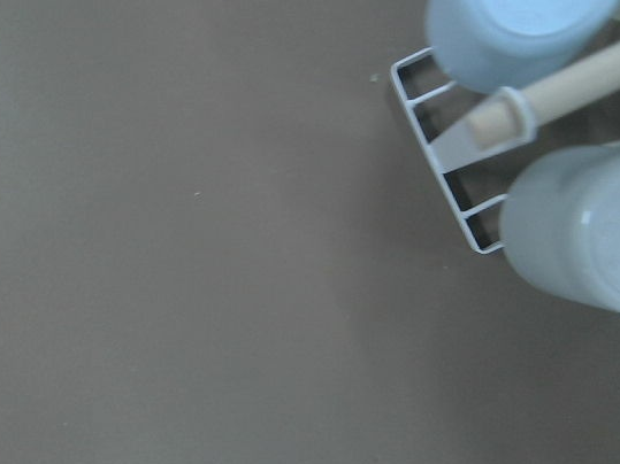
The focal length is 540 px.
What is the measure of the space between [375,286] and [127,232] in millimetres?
173

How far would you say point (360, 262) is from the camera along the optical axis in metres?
0.35

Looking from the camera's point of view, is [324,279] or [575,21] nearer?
[575,21]

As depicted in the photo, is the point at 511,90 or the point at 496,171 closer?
the point at 511,90

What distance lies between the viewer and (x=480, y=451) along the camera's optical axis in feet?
1.15

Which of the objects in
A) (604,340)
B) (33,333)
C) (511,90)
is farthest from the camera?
(33,333)

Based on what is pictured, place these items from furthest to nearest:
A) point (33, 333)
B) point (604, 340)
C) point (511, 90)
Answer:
point (33, 333), point (604, 340), point (511, 90)

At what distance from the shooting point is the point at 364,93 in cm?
34.8

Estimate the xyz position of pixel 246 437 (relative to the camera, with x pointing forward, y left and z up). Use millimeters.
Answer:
(362, 43, -140)

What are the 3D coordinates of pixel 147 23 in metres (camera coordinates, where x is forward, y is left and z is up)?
(0.358, 0.109, 0.141)

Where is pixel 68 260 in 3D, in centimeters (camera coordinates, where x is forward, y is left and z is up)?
(36.8, 16.8, -2.0)

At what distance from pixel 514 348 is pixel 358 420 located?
0.366 ft

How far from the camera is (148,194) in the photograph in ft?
1.19

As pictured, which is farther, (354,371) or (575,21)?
(354,371)

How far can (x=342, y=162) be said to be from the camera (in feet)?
1.15

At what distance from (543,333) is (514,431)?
0.216 feet

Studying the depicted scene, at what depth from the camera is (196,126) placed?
1.173 feet

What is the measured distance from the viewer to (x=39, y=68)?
365 millimetres

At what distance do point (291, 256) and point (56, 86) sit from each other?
20.0 cm

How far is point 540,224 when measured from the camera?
0.704 feet

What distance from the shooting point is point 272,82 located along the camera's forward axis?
352 mm

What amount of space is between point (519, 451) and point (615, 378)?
76mm

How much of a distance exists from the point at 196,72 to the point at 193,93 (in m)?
0.01
